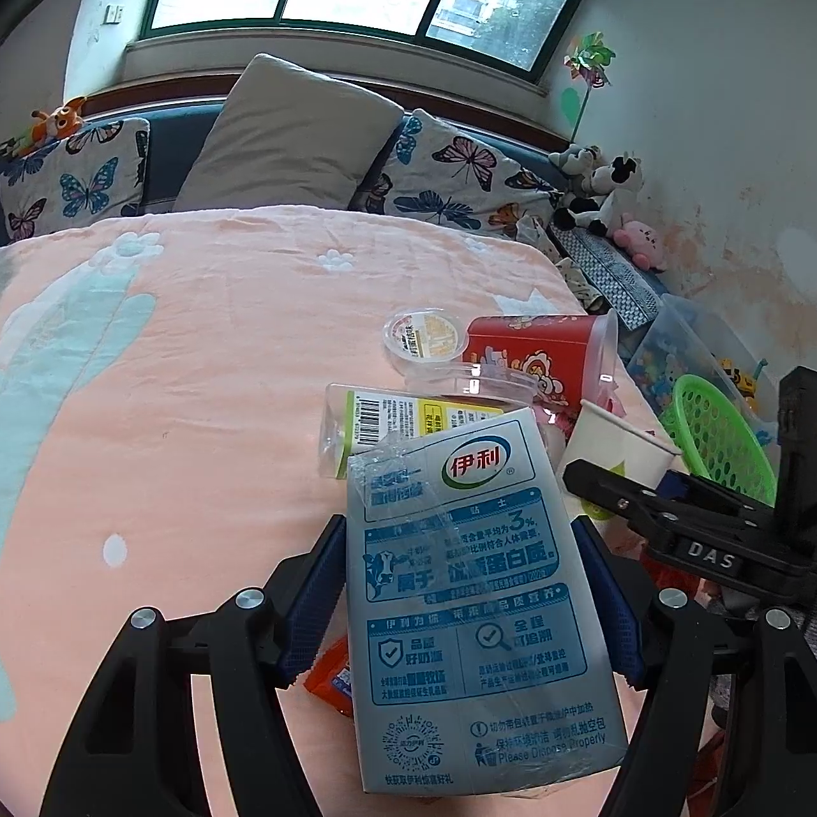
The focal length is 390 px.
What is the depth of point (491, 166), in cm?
102.9
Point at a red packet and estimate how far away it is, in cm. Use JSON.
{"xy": [567, 352], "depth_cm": 26.4}
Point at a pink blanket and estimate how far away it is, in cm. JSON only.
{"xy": [138, 394], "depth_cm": 21.9}
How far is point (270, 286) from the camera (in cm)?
32.8
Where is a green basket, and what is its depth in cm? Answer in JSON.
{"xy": [719, 446], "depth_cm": 53.2}
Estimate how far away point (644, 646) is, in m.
0.062
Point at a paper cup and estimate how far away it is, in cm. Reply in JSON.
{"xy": [602, 438], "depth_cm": 19.3}
